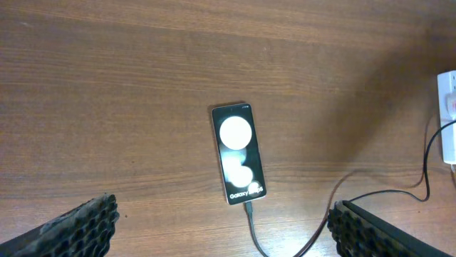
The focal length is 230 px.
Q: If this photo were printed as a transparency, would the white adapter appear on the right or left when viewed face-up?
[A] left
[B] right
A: [B] right
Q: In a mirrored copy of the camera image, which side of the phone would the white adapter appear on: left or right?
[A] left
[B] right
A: [A] left
